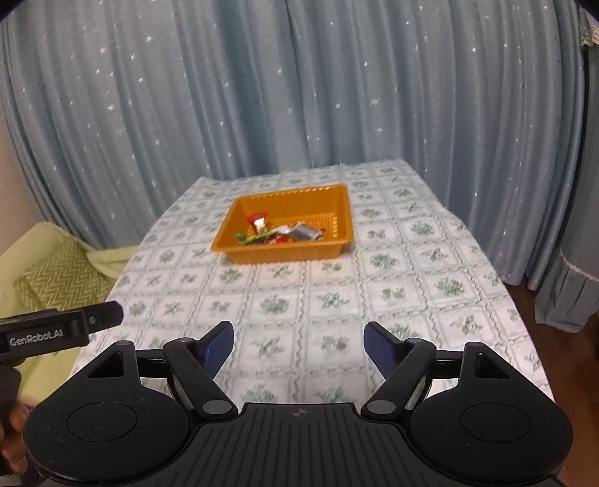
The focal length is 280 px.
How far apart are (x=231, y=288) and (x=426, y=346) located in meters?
0.48

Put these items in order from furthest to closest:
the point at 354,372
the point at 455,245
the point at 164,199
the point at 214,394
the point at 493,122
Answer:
the point at 164,199 > the point at 493,122 > the point at 455,245 > the point at 354,372 > the point at 214,394

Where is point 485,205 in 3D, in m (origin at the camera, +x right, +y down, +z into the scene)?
(0.835, -0.238, 1.039)

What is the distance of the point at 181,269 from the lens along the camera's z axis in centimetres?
60.6

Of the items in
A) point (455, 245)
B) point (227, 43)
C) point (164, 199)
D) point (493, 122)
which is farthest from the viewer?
point (164, 199)

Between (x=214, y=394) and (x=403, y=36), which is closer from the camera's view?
(x=214, y=394)

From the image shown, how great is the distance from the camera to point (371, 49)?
0.70 meters

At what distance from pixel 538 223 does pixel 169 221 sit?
1.62 m

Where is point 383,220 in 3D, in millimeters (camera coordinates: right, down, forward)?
(195, -88, 621)

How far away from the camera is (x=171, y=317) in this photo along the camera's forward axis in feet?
1.60

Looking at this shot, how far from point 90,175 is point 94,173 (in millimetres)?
20

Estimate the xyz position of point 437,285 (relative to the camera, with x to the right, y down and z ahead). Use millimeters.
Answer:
(238, 46, 440)

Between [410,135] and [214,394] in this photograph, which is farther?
[410,135]

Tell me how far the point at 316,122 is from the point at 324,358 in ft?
2.63

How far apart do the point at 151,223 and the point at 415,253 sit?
1.12 metres

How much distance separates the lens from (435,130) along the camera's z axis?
0.91 metres

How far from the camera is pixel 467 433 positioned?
0.139ft

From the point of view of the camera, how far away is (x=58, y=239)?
1021mm

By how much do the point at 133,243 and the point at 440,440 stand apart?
1.52 m

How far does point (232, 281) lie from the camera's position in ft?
1.79

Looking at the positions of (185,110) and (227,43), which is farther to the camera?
(185,110)

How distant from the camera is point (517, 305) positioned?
1.17 metres

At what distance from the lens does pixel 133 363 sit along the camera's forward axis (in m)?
0.07
